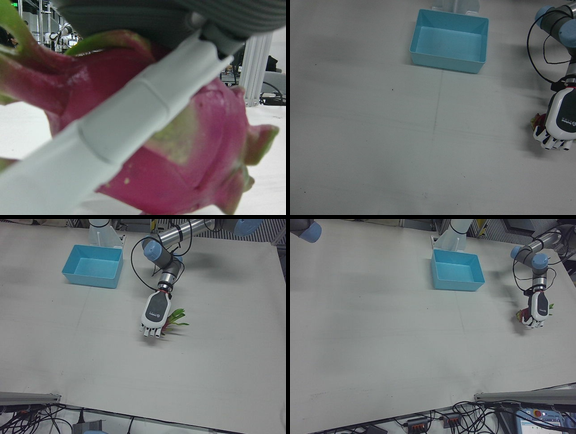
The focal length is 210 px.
Prompt: What is the true 3D distance from the fruit at 187,174 to the surface at 183,21? In mm, please. Answer in a sentence.
Response: Between the fruit at 187,174 and the surface at 183,21, the distance is 71 mm.

Prompt: The fruit at 187,174 and the surface at 117,204: which of them is farther from the lens? Answer in a sentence.
Response: In this photo, of the fruit at 187,174 and the surface at 117,204, the more distant one is the surface at 117,204.

Prompt: Roughly how far is the surface at 230,53 from the surface at 117,204 in the actual scene? In mm, please. Answer in a sentence.
Response: The estimated distance from the surface at 117,204 to the surface at 230,53 is 172 mm.

Prompt: Please give distance of the surface at 239,107 from the surface at 185,63. In mm, please. Answer in a sentence.
Response: The 3D distance between the surface at 239,107 and the surface at 185,63 comes to 54 mm.

Prompt: In this photo, does the surface at 230,53 lie less than 40 mm from the point the shot was taken from?
Response: No.

Prompt: which is nearer, the surface at 150,200 or the surface at 103,170
Answer in a sentence.
Response: From the camera's viewpoint, the closer of the surface at 150,200 and the surface at 103,170 is the surface at 103,170.

Prompt: Roughly how far is the surface at 150,200 from the surface at 103,170 in the actual scene? In mm, please. Answer in a sentence.
Response: The distance from the surface at 150,200 to the surface at 103,170 is 50 mm.

Prompt: From where the camera sits, does the surface at 183,21 lie nearer than the surface at 239,107?
Response: Yes.

